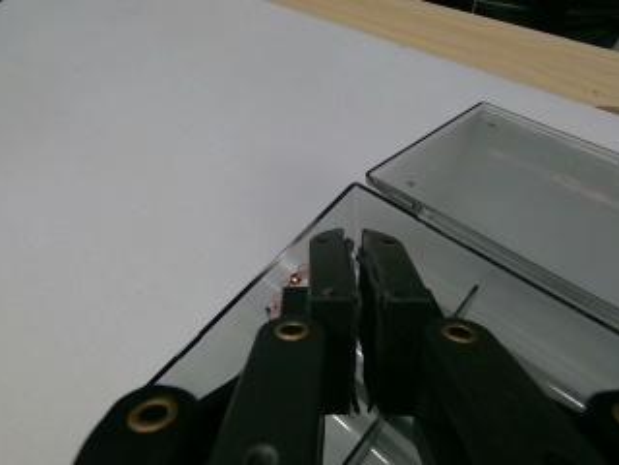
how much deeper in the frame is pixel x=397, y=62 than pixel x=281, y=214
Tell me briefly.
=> Roughly 0.063 m farther from the camera.
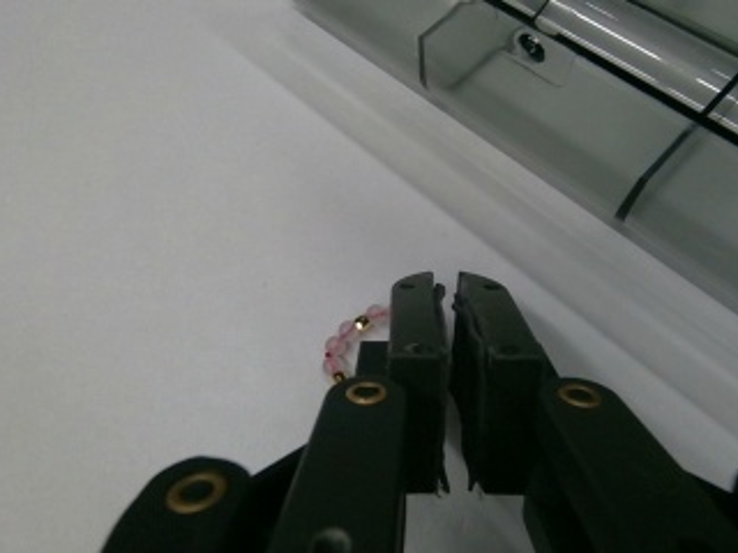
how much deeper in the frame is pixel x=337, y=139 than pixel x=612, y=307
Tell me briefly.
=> Roughly 0.027 m farther from the camera.
